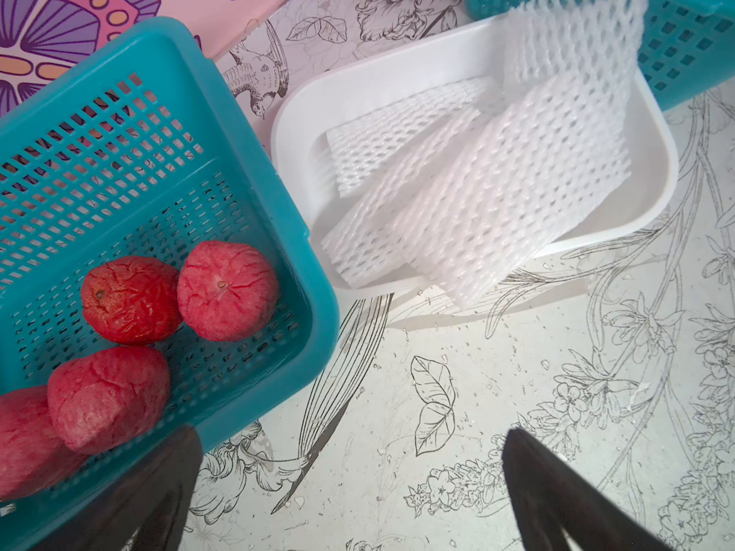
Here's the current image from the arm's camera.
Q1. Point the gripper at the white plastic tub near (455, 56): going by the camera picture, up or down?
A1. up

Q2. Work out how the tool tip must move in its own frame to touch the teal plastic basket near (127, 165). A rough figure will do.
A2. left: 20 centimetres / up: 4 centimetres / forward: 22 centimetres

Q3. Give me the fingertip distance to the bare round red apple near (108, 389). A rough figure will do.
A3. 20 centimetres

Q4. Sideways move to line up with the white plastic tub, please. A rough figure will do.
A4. right: 8 centimetres

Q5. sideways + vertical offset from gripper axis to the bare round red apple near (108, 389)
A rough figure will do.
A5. left: 16 centimetres / down: 7 centimetres

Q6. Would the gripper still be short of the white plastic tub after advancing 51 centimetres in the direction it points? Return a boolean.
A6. false

